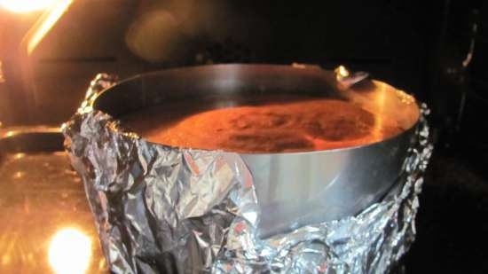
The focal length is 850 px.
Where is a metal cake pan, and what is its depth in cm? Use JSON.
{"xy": [287, 171], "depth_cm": 55.8}
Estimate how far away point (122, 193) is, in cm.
58.5
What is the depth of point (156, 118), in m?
0.700
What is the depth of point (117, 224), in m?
0.602
